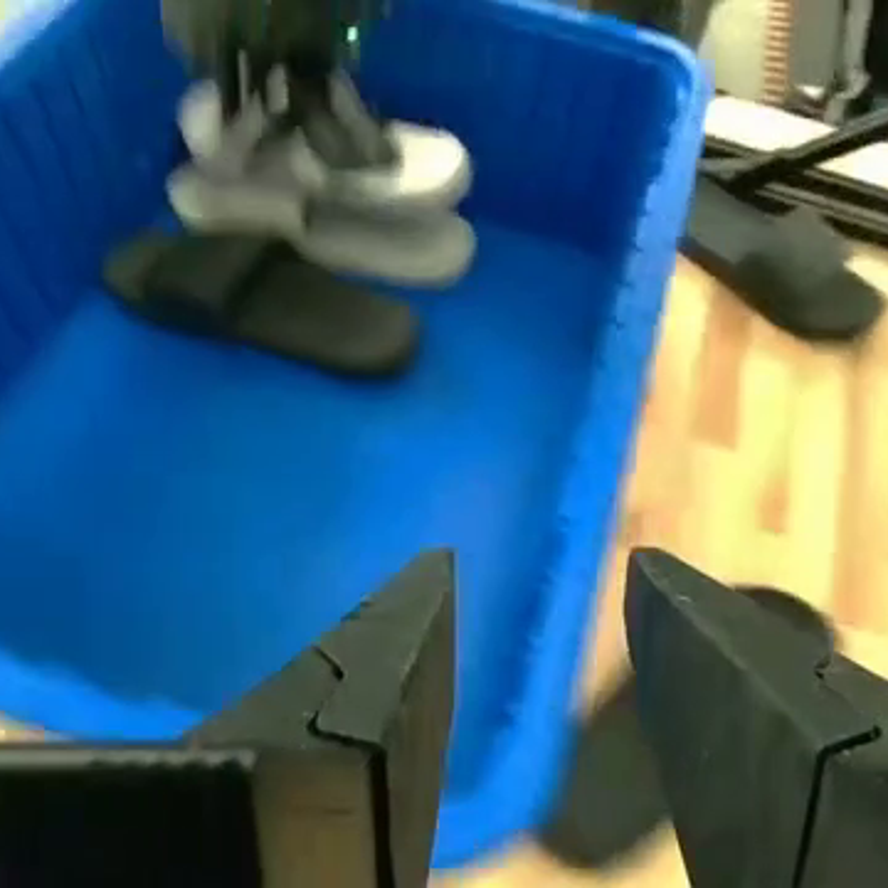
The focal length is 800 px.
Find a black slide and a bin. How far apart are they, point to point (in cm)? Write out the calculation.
Black slide: at (228, 287), depth ≈ 59.8 cm
Bin: at (48, 504), depth ≈ 54.5 cm
Offset in the image plane ≈ 19.2 cm
Depth offset = 59.8 − 54.5 = 5.3 cm
Distance = √(offset in the image plane² + depth offset²) = √(19.2² + 5.3²) = 19.9 cm
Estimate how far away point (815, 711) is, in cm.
6.3
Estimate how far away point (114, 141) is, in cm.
60.0
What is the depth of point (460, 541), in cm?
56.9
